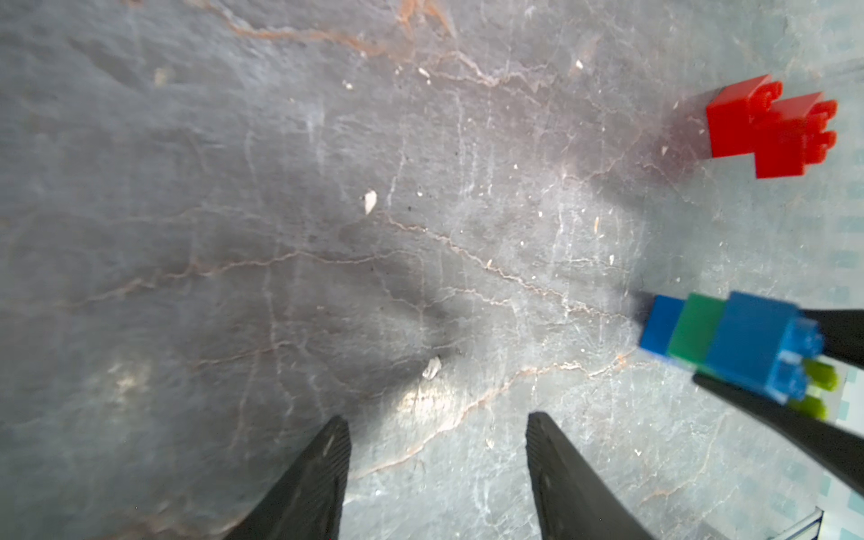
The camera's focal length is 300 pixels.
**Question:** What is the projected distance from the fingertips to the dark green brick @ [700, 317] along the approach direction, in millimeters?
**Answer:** ~61 millimeters.

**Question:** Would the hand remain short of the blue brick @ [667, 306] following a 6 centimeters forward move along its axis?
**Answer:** Yes.

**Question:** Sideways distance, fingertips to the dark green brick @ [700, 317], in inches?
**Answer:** Right 5.3 inches.

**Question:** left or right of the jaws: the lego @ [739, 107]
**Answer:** Right.

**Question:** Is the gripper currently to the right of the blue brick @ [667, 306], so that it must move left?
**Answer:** No.

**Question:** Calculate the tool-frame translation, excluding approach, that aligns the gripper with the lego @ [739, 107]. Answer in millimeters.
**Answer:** Right 173 millimeters, up 85 millimeters.

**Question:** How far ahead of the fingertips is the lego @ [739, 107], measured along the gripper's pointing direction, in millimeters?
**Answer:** ~127 millimeters.

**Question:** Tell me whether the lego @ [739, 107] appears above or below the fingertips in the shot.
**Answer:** Above.

